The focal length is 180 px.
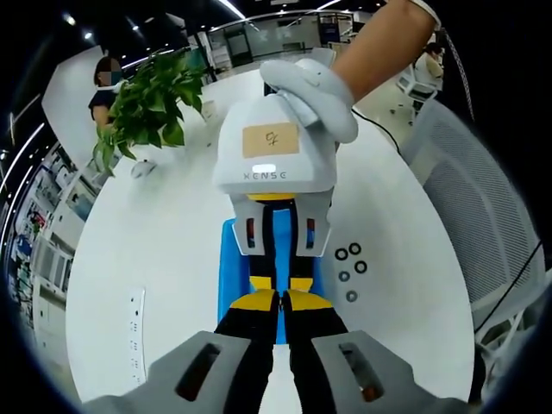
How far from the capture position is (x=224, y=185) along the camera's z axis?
82 millimetres

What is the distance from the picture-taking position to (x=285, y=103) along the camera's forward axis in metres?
0.077

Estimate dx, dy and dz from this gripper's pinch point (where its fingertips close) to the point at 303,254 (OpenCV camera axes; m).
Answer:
(0.017, -0.019, 0.035)

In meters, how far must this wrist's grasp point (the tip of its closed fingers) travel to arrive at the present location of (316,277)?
0.087

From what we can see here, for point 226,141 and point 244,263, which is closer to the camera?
point 226,141

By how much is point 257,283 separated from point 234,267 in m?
0.092

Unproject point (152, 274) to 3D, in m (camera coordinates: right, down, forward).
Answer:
(-0.250, 0.132, 0.277)

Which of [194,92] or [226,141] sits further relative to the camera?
[194,92]

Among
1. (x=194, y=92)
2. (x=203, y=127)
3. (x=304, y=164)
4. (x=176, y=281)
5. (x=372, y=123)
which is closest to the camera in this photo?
(x=304, y=164)

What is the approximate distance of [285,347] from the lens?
18.5 cm

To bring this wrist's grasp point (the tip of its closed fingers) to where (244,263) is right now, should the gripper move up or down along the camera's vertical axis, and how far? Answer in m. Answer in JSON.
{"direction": "down", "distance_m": 0.025}

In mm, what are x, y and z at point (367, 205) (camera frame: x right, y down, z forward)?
(151, -4, 284)

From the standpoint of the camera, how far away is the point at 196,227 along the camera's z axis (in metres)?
0.326

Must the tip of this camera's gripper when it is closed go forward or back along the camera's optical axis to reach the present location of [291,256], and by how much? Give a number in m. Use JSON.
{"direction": "forward", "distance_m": 0.040}

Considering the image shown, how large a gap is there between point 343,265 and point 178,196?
1.266 feet

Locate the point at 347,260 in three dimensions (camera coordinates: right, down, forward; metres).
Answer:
(0.097, 0.076, 0.239)

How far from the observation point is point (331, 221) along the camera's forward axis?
282mm

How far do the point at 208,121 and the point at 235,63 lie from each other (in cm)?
573.9

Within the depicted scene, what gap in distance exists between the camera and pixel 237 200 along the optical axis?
15.0 cm

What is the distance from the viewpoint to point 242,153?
7.7 centimetres

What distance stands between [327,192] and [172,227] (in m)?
0.337

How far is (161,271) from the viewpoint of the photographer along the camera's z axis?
0.917ft

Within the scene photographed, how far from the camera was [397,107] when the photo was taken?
183.9cm

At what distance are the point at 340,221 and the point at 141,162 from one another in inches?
24.81

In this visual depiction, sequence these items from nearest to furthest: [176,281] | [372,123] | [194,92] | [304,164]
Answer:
[304,164] → [176,281] → [194,92] → [372,123]

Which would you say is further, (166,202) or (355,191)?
(166,202)

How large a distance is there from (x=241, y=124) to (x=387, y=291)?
25.7 centimetres
